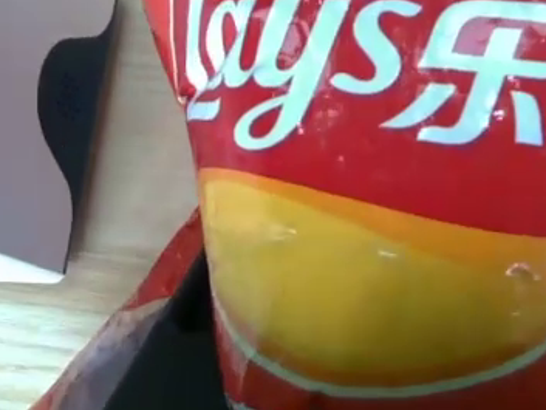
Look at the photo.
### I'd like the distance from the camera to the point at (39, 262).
159 mm

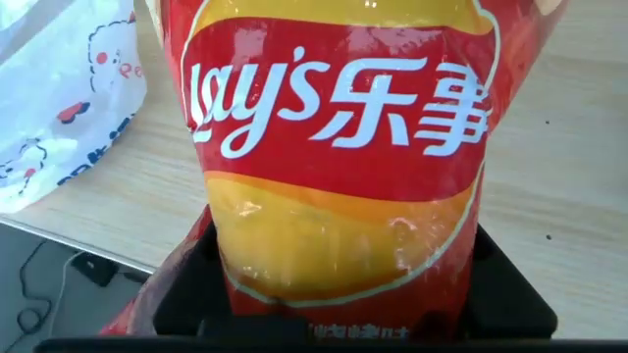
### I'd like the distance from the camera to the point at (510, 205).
249 mm

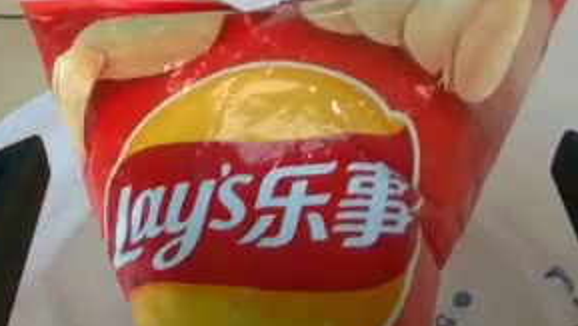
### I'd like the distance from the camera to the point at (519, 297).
235 mm

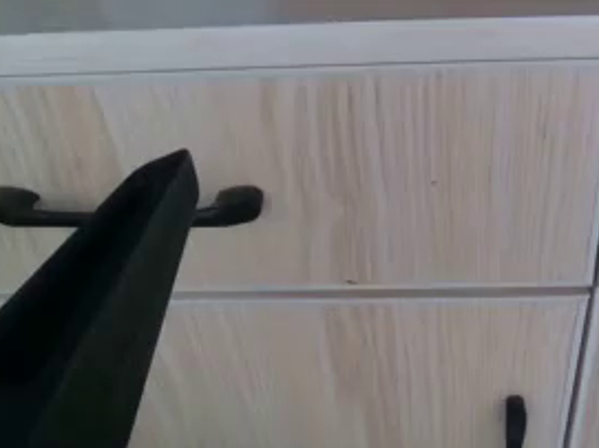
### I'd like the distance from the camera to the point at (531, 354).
415 mm

